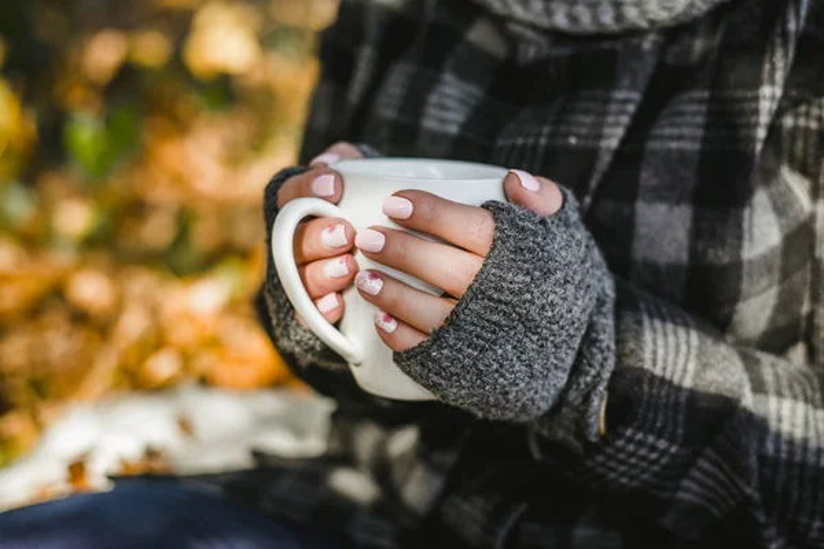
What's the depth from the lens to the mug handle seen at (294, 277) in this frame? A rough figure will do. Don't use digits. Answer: forty-eight centimetres
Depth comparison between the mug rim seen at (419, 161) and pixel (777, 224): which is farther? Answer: pixel (777, 224)
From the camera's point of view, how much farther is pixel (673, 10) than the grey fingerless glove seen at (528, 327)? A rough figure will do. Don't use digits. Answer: nine centimetres
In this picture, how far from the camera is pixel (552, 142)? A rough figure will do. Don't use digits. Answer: sixty-three centimetres
